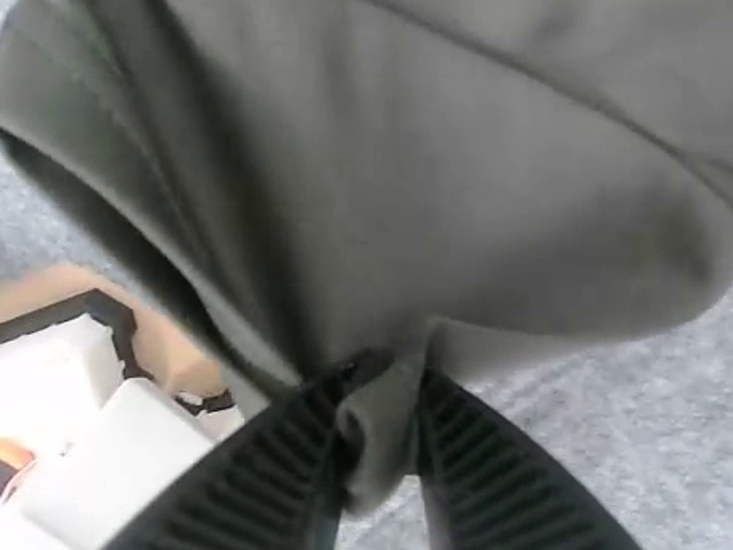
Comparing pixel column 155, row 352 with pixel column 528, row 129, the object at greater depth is pixel column 155, row 352.
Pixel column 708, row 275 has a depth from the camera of 15 cm.
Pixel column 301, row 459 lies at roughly 11 cm from the camera.
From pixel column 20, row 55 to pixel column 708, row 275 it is 16 cm.
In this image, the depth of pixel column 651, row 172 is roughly 14 cm.
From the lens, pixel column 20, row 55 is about 17 cm away.
